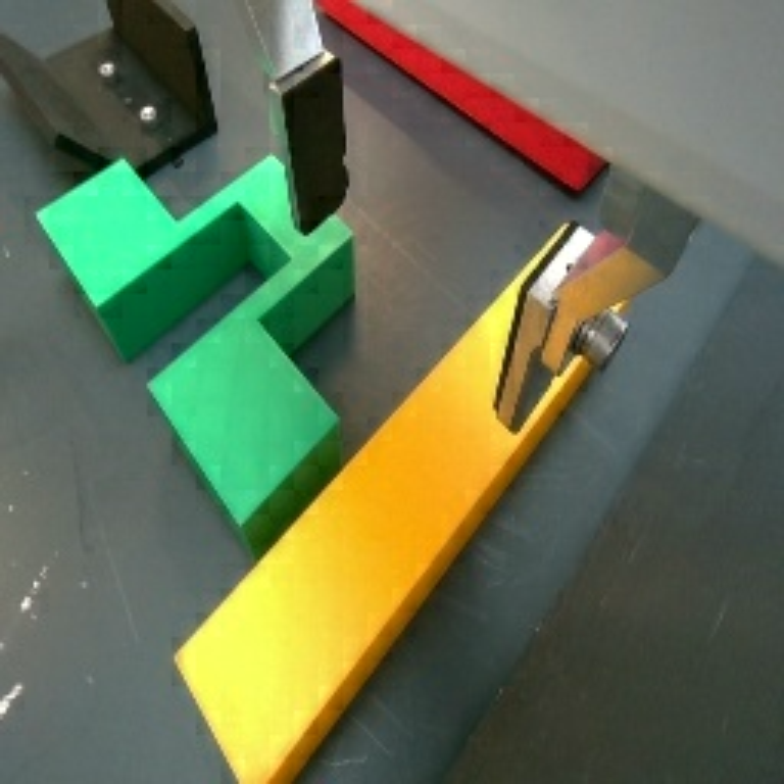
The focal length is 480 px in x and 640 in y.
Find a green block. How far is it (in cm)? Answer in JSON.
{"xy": [264, 442], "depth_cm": 17.2}
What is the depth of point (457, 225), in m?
0.265
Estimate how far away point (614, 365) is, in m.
0.227
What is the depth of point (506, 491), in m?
0.198
